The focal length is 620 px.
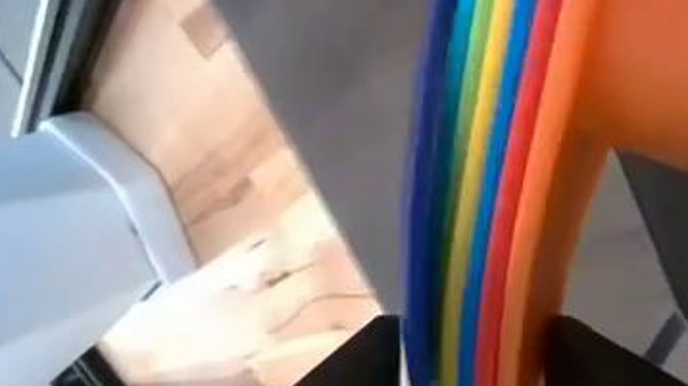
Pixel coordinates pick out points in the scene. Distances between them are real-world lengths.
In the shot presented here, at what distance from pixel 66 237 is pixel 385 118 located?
7.92 inches

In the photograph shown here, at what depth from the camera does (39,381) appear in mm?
338

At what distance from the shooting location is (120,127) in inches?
15.44

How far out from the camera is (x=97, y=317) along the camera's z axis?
348 mm

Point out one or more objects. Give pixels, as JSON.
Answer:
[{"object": "nested cups", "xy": [504, 177]}]

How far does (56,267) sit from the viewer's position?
332 mm

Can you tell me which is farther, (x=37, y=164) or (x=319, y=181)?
(x=37, y=164)

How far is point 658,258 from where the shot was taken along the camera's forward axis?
166 millimetres

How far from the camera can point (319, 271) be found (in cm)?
30.7

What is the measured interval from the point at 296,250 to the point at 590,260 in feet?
0.532

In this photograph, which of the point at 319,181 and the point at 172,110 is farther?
the point at 172,110

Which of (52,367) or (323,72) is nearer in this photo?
(323,72)

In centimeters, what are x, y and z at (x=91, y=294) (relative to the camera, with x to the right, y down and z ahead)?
(-13.2, 5.5, 34.3)

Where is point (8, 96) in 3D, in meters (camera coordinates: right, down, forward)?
(-0.253, -0.072, 0.512)

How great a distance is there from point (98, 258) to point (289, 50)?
0.174 meters

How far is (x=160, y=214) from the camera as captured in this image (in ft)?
1.218

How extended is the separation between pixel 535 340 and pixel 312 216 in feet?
0.650

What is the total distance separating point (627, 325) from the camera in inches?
7.26
